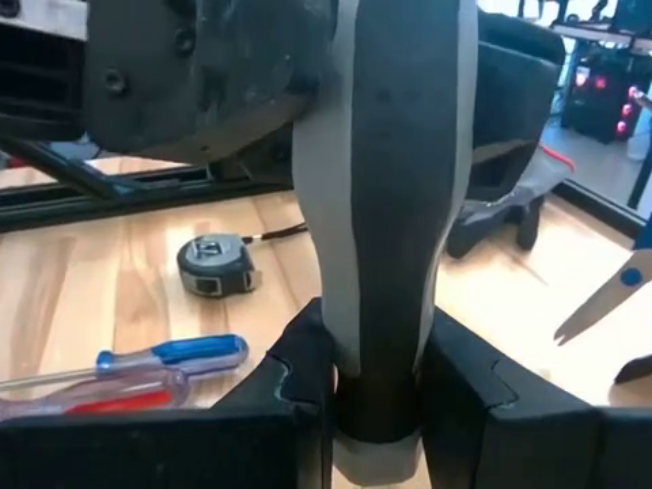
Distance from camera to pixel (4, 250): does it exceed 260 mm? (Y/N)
Y
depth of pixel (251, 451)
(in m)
About 0.035 m from the camera.
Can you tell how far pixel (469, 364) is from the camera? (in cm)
It's 6.9 cm away.
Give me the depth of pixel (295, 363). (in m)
Looks like 0.072 m.
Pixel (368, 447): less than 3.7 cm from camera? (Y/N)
N
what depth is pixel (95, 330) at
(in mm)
Close to 341 mm.
